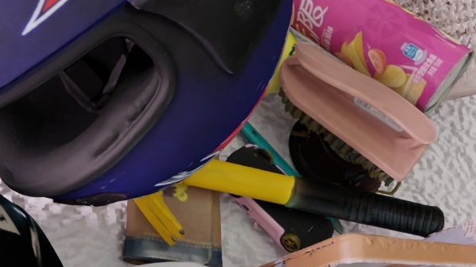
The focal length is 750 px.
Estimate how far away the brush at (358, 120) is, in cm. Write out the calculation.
Opposite edges: (280, 69), (421, 156)
Real span parallel to the image plane ≈ 14.5 cm
Apparent span = √((421 − 280)² + (156 − 69)²) = 166 px
Distance from the camera = focal length × real span ÷ apparent span = 750 × 14.5 ÷ 166 = 65.5 cm
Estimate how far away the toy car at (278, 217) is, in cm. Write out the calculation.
Opposite edges: (231, 153), (313, 244)
Real span parallel to the image plane ≈ 11.2 cm
Apparent span = √((313 − 231)² + (244 − 153)²) = 122 px
Distance from the camera = focal length × real span ÷ apparent span = 750 × 11.2 ÷ 122 = 68.9 cm
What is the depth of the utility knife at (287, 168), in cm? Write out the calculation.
Opposite edges: (243, 127), (344, 229)
Real span parallel to the image plane ≈ 13.5 cm
Apparent span = √((344 − 243)² + (229 − 127)²) = 144 px
Distance from the camera = focal length × real span ÷ apparent span = 750 × 13.5 ÷ 144 = 70.3 cm
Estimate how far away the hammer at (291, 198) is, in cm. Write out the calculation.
Opposite edges: (144, 215), (439, 209)
Real span parallel to the image plane ≈ 25.8 cm
Apparent span = √((439 − 144)² + (215 − 209)²) = 295 px
Distance from the camera = focal length × real span ÷ apparent span = 750 × 25.8 ÷ 295 = 65.6 cm
